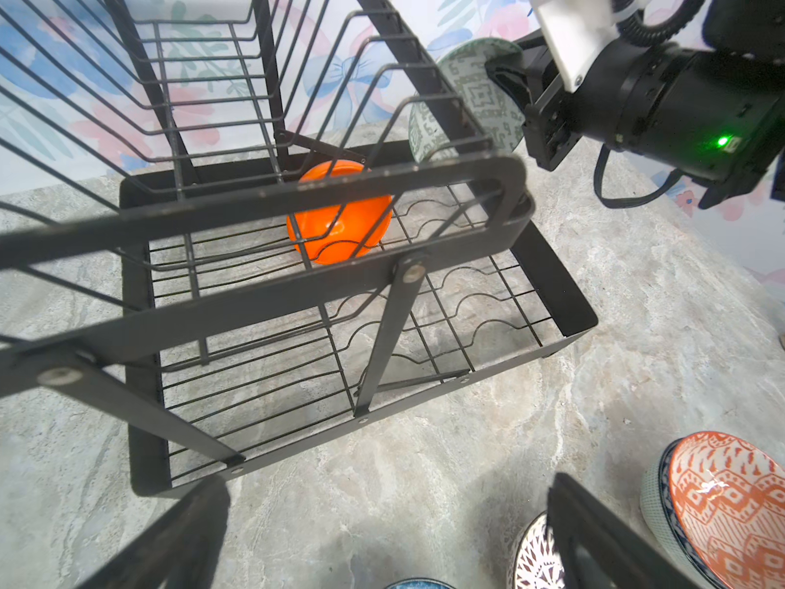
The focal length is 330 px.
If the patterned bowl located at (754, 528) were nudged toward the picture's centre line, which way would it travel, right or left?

Left

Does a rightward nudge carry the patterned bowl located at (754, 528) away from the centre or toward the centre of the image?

Away from the centre

